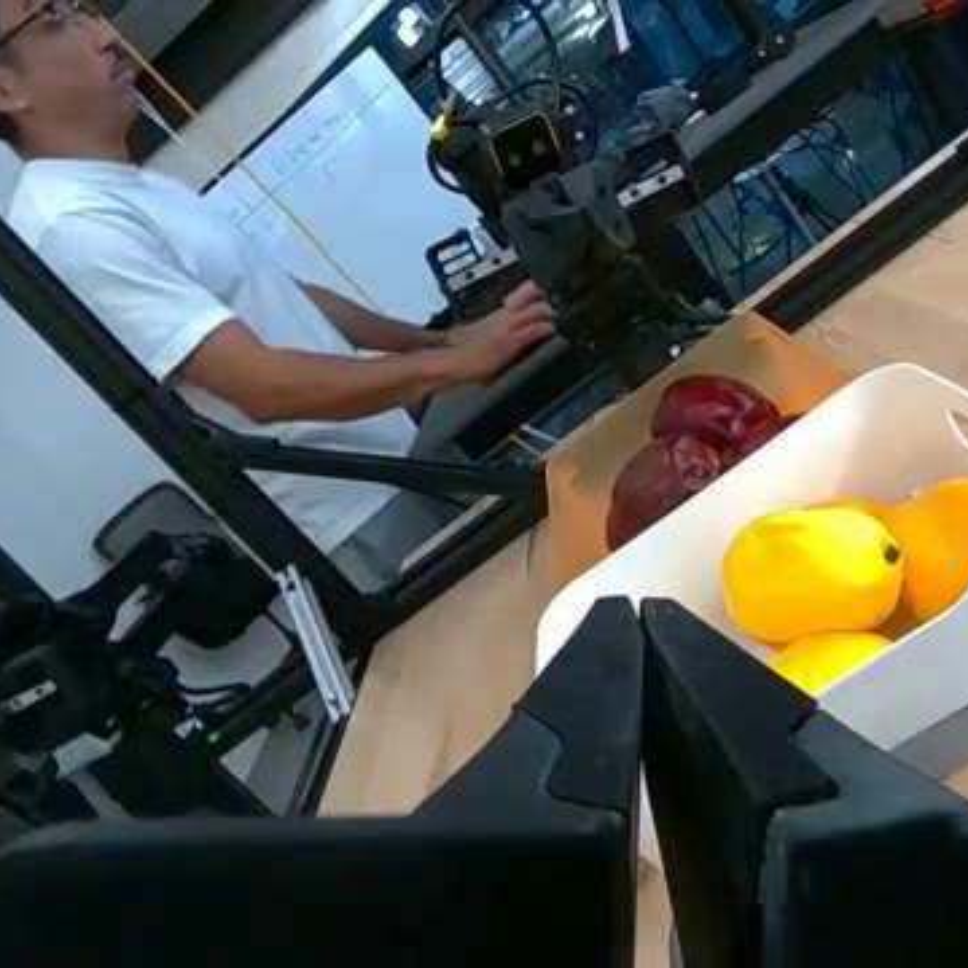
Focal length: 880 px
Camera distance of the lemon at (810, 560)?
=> The lemon at (810, 560) sits about 0.300 m away.
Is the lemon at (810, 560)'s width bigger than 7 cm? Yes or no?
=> No.
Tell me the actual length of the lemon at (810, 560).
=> I'd put the lemon at (810, 560) at 0.062 m.
